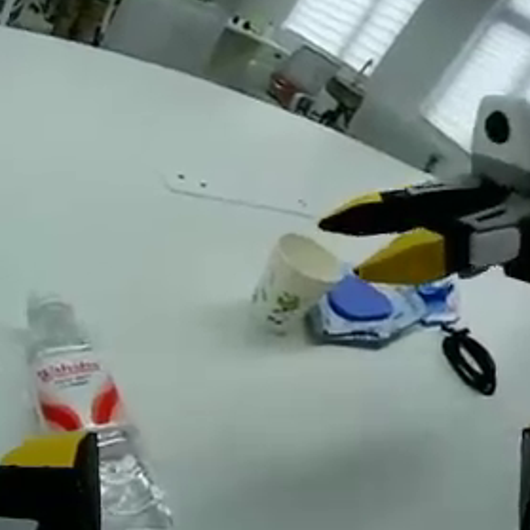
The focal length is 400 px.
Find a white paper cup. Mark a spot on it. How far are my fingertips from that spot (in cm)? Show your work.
Where the fingertips would meet: at (302, 414), depth ≈ 12.4 cm
White paper cup: at (301, 272), depth ≈ 34.3 cm
Ahead = object depth - fingertip depth = 34.3 - 12.4 = 21.9 cm
Right of the fingertips ≈ -0.6 cm
Down from the fingertips ≈ -4.0 cm
Total distance = √(ahead² + right² + down²) = √(21.9² + (-0.6)² + (-4.0)²) = 22.3 cm
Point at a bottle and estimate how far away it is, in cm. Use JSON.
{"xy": [76, 388], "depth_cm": 17.6}
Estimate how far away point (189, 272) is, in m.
0.388
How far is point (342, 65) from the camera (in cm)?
349.2
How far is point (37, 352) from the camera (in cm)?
18.5
